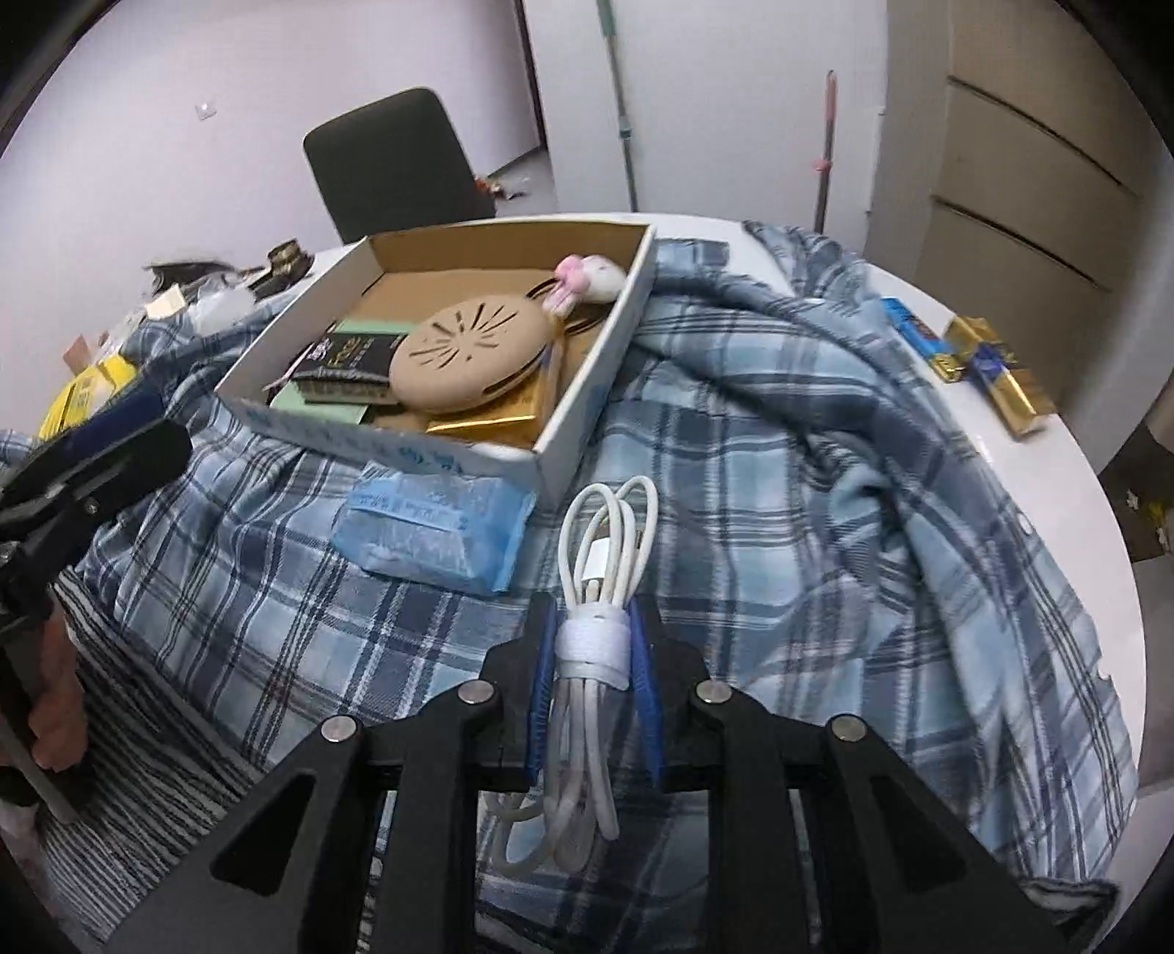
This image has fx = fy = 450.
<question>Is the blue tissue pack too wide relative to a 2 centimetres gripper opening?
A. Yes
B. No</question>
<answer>A</answer>
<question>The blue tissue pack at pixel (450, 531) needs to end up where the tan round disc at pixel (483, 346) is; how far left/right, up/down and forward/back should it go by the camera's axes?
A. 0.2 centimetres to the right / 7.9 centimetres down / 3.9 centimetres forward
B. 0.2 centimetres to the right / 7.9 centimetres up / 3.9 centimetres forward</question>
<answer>B</answer>
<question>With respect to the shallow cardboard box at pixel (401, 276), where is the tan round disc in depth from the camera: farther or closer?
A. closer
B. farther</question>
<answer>A</answer>
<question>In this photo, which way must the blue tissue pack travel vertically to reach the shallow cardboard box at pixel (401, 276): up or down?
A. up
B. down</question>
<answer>A</answer>
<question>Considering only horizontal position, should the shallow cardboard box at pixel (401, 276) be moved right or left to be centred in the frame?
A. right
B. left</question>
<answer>A</answer>
